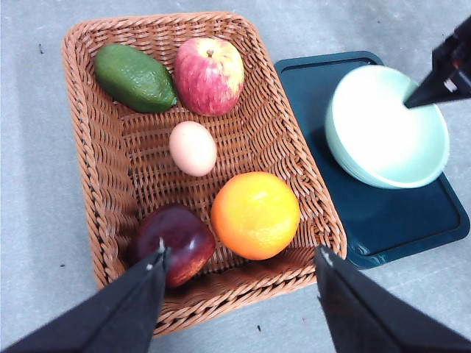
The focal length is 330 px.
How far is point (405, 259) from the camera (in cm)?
35.9
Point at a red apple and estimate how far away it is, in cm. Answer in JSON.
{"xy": [208, 64], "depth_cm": 31.3}
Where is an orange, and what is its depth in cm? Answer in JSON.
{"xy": [255, 213], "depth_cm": 27.2}
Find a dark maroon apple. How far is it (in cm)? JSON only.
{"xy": [188, 238], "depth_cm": 25.6}
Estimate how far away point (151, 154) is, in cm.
34.4
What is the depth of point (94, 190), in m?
0.262
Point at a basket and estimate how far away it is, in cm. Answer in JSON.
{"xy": [131, 176], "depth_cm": 32.7}
